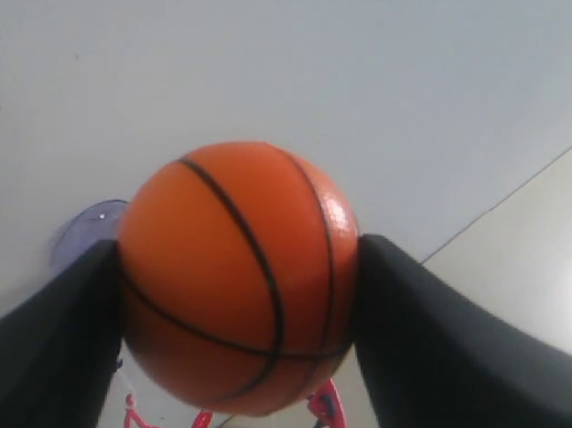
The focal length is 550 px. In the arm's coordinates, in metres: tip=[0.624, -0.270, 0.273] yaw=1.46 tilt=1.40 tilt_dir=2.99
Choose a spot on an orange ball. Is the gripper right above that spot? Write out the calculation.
Orange ball: pixel (237, 275)
Where the gripper would land: (245, 301)
Gap right in the image ≈ -0.005 m
Gap up in the image ≈ -0.009 m (measured in the arm's xy plane; from this camera angle, the point appears above the landing spot)
Image right, in the arm's axes = (cos(yaw), sin(yaw)) = (cos(1.46), sin(1.46)) = (0.111, 0.994)
Image up, in the arm's axes = (-sin(yaw), cos(yaw)) = (-0.994, 0.111)
Move = gap right × image right + gap up × image up = -0.005 × (0.111, 0.994) + (-0.009) × (-0.994, 0.111) = (0.008, -0.006) m
Target = tip + move = (0.624, -0.270) + (0.008, -0.006) = (0.632, -0.276) m
Distance to move = √(0.008² + (-0.006)²) = 0.010 m
Lined up (within 0.02 m)? 0.010 < 0.02, so yes
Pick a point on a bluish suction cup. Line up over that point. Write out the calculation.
Bluish suction cup: pixel (82, 237)
Where the gripper would land: (245, 301)
Gap right in the image ≈ -0.051 m
Gap up in the image ≈ 0.077 m
Image right, in the arm's axes = (cos(yaw), sin(yaw)) = (cos(1.46), sin(1.46)) = (0.111, 0.994)
Image up, in the arm's axes = (-sin(yaw), cos(yaw)) = (-0.994, 0.111)
Move = gap right × image right + gap up × image up = -0.051 × (0.111, 0.994) + 0.077 × (-0.994, 0.111) = (-0.082, -0.042) m
Target = tip + move = (0.624, -0.270) + (-0.082, -0.042) = (0.542, -0.312) m
Distance to move = √((-0.082)² + (-0.042)²) = 0.092 m
Lined up already (within 0.02 m)? 0.092 ≥ 0.02, so no
